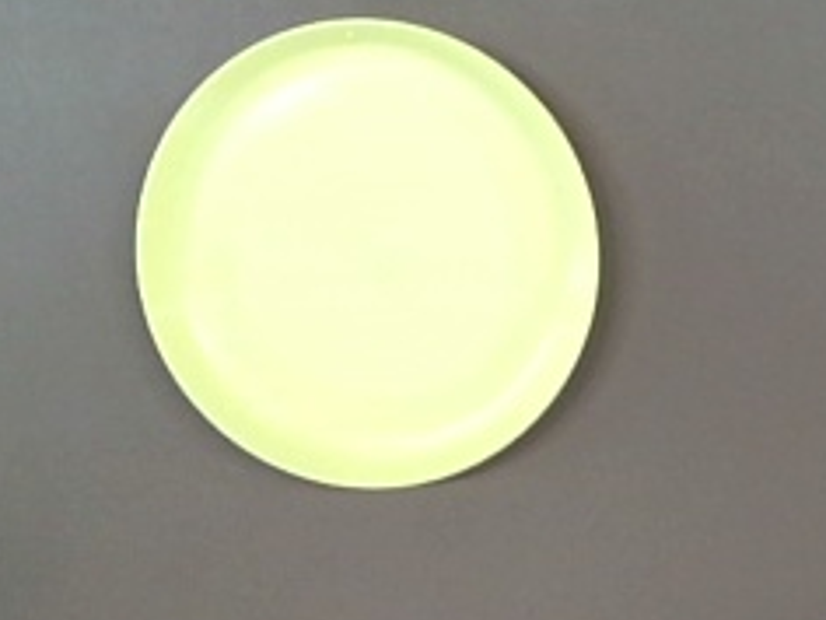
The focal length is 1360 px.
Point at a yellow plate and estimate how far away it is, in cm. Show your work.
Location: (365, 222)
Endpoints: (367, 22), (367, 485)
Apparent span = 485 - 22 = 463 px
True span ≈ 18.6 cm
Distance = focal length × true span / apparent span = 1360 × 18.6 / 463 = 54.6 cm
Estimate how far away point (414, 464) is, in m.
0.57
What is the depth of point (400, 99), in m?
0.54
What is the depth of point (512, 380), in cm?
55.8
